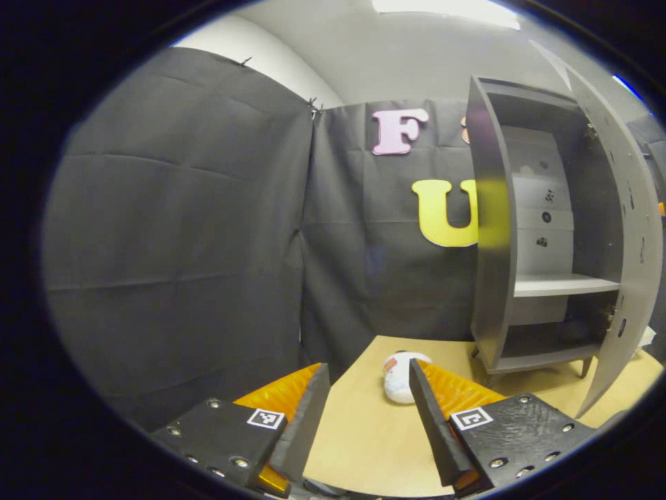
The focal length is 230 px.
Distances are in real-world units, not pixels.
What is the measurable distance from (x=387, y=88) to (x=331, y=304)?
8.903 feet

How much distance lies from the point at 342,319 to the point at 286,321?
10.56 inches

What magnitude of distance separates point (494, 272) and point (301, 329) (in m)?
0.944

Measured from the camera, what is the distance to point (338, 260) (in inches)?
40.20

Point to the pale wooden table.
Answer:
(370,430)

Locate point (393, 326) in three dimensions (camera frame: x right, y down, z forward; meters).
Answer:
(0.261, 0.390, 0.915)

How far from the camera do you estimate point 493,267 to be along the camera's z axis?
0.462 m

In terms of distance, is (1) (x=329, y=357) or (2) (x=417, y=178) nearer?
(2) (x=417, y=178)

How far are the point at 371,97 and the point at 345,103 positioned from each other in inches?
14.76

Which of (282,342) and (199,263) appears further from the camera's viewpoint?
(282,342)

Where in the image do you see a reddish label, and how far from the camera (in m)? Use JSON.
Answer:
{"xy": [390, 364], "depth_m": 0.525}

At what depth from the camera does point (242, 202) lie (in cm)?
80.1

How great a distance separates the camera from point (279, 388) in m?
0.098

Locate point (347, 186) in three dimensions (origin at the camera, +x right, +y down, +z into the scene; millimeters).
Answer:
(65, -350, 1034)

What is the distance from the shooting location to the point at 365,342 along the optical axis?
0.976 m

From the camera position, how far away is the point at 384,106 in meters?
1.005

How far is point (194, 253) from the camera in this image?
631 mm

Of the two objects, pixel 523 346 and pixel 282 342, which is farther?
pixel 282 342

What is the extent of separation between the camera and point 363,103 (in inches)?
41.32
